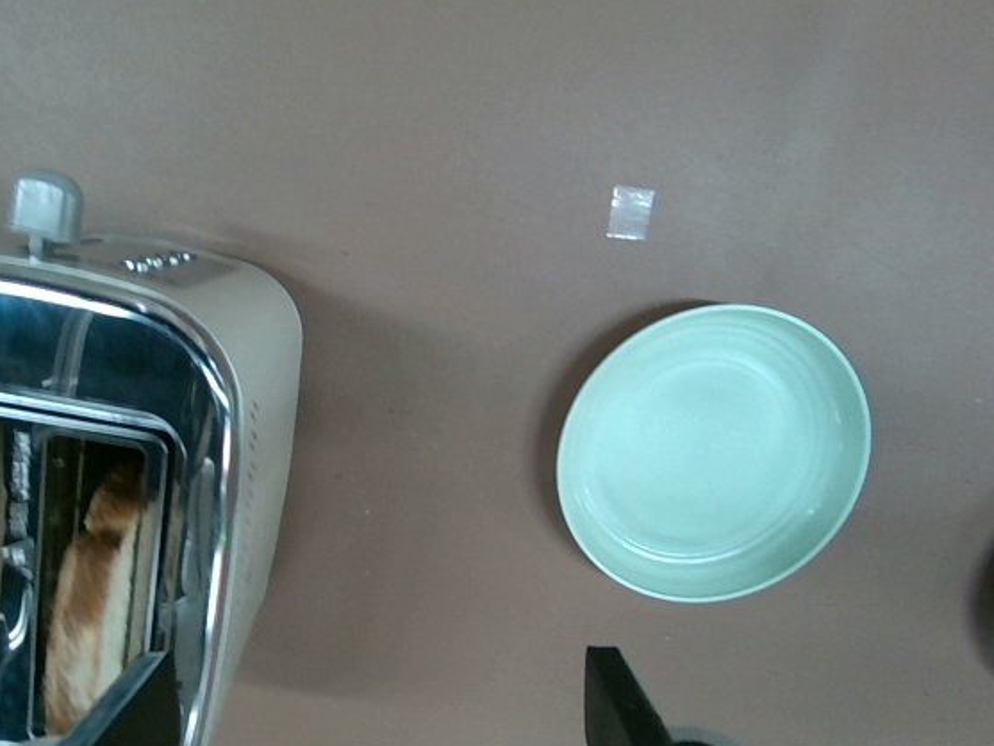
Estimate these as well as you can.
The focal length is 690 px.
If someone said the camera shows the toaster on the gripper's right, would you disagree or agree? -> disagree
On a centred gripper, which side is a bumper pad against the toaster least needed, right or left? -> right
To move the green plate at pixel (x=714, y=450) closer to the middle of the picture, which way would it have to go, right or left? -> left
